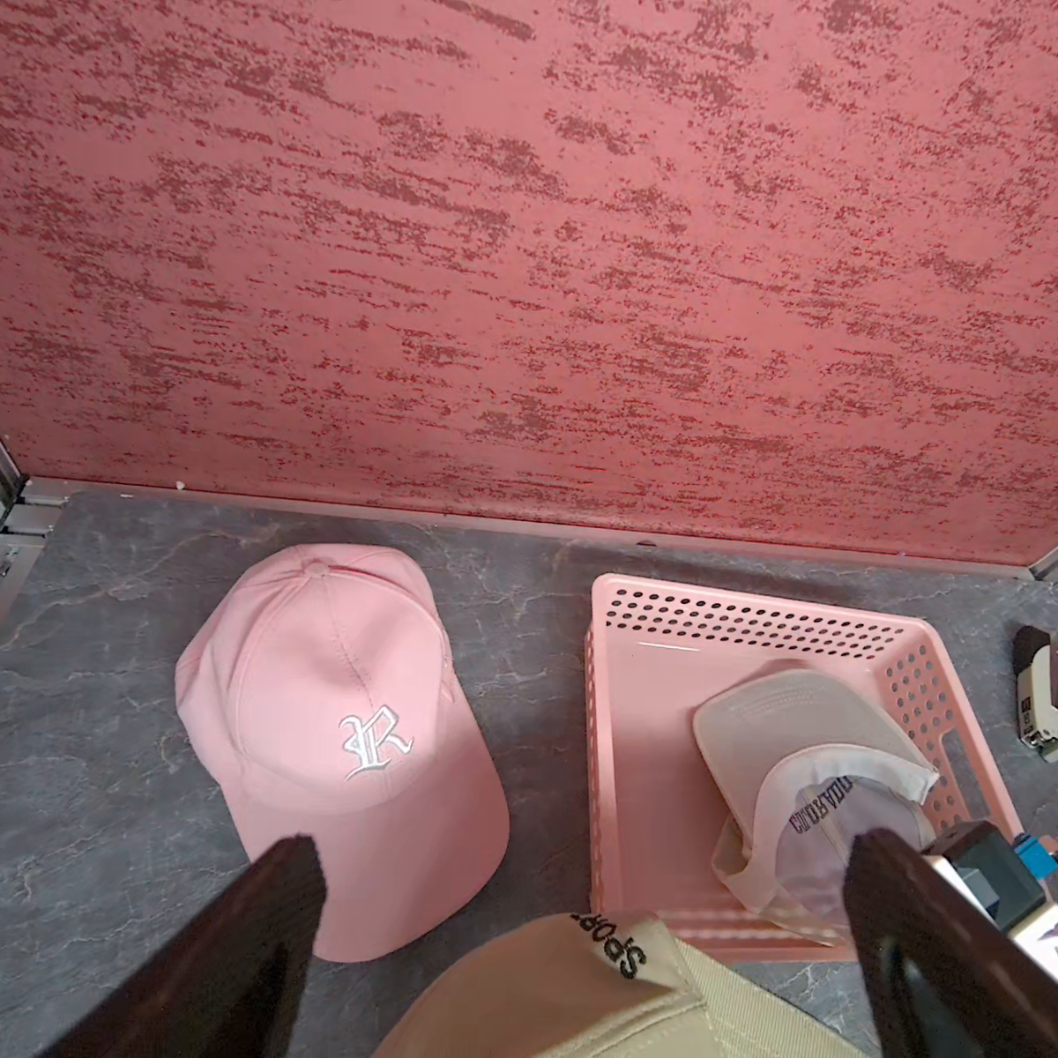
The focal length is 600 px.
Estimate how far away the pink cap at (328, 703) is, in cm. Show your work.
Real span ≈ 24.4 cm
Opposite edges: (260, 561), (436, 926)
Apparent span = √((436 − 260)² + (926 − 561)²) = 405 px
Distance from the camera = focal length × real span ÷ apparent span = 600 × 24.4 ÷ 405 = 36.1 cm
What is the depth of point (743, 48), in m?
0.343
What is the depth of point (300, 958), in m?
0.089
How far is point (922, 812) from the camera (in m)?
0.510
